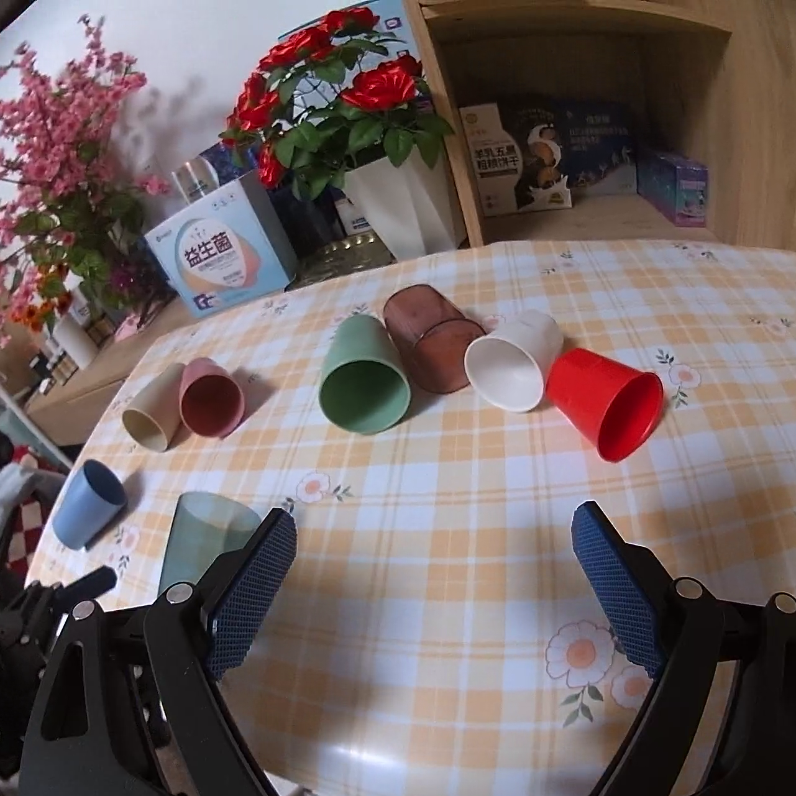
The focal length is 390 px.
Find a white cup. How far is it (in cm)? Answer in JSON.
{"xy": [507, 366], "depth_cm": 29.6}
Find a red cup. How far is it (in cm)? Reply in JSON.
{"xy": [614, 394], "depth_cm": 20.8}
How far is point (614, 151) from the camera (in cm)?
56.6
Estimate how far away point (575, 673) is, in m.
0.162
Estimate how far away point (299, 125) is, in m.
0.323
